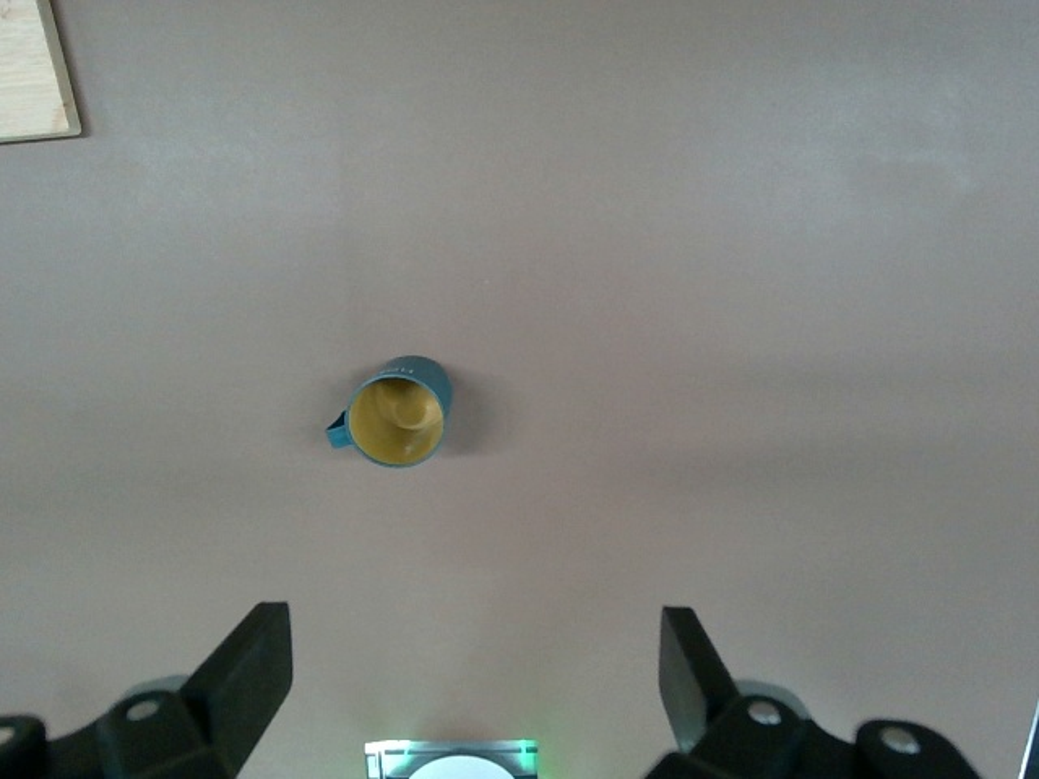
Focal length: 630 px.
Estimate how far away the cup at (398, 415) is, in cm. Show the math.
Real span ≈ 11.0 cm
Opposite edges: (368, 458), (436, 363)
Apparent span = √((436 − 368)² + (458 − 363)²) = 117 px
Distance = focal length × real span ÷ apparent span = 630 × 11.0 ÷ 117 = 59.2 cm
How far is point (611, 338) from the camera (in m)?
0.60
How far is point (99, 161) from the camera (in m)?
0.56
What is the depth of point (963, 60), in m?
0.55
